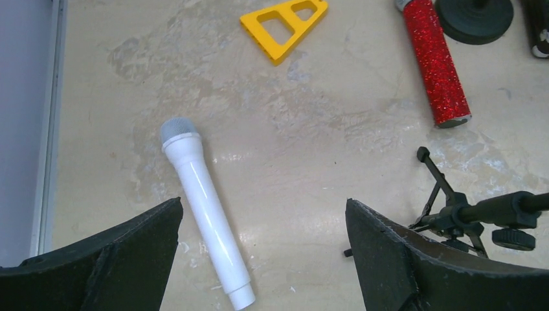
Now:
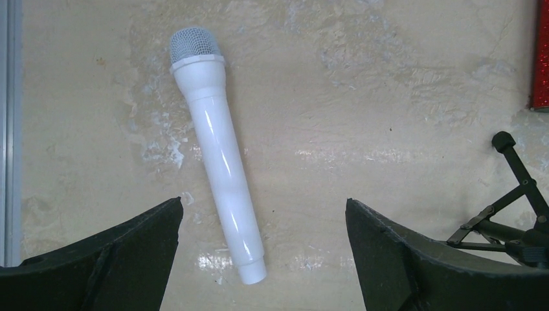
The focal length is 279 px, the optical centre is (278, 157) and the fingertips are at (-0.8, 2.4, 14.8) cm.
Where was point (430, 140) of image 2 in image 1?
[368, 165]
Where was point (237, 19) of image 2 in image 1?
[208, 109]
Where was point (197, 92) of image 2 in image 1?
[182, 159]
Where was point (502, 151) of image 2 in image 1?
[423, 161]
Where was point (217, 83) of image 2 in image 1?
[196, 151]
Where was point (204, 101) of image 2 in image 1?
[187, 165]
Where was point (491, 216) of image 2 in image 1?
[429, 212]
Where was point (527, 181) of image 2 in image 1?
[439, 177]
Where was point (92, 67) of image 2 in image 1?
[106, 160]
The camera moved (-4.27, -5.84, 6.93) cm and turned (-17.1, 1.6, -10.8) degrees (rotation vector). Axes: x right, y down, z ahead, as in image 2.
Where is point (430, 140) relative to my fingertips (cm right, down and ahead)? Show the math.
Match in image 1: (368, 165)
Lens distortion: small
Corrected for the turn = (368, 165) rotated by (17.1, -1.6, 10.8) degrees = (367, 97)
Parallax in x = 367 - 430 = -63 px
Pixels from centre = 367 - 278 = 89 px
Depth = (focal length * move right - pixels from centre * move ahead) / parallax = (279 * (-4.27) - 89 * 6.93) / (-63) = (-1191.33 - 616.77) / (-63) = -1808.1 / (-63) = 28.7 cm
Right of the camera = (x - centre x) * depth / focal length = (430 - 278) * 28.7 / 279 = 15.6 cm
Down from the camera = (y - centre y) * depth / focal length = (140 - 157) * 28.7 / 279 = -1.7 cm
Offset = (right, down, depth) - fingertips = (15.6, -1.7, 28.7) - (-0.8, 2.4, 14.8) = (16.4, -4.1, 13.9) cm
Between the fingers? no
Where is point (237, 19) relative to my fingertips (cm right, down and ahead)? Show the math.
Match in image 1: (208, 109)
Lens distortion: small
Corrected for the turn = (208, 109) rotated by (17.1, -1.6, 10.8) degrees = (211, 0)
Parallax in x = 211 - 237 = -26 px
Pixels from centre = 211 - 278 = -67 px
Depth = (focal length * move right - pixels from centre * move ahead) / parallax = (279 * (-4.27) - (-67) * 6.93) / (-26) = (-1191.33 - (-464.31)) / (-26) = -727.02 / (-26) = 28.0 cm
Right of the camera = (x - centre x) * depth / focal length = (237 - 278) * 28.0 / 279 = -4.1 cm
Down from the camera = (y - centre y) * depth / focal length = (19 - 157) * 28.0 / 279 = -13.8 cm
Offset = (right, down, depth) - fingertips = (-4.1, -13.8, 28.0) - (-0.8, 2.4, 14.8) = (-3.3, -16.2, 13.2) cm
Between the fingers? no
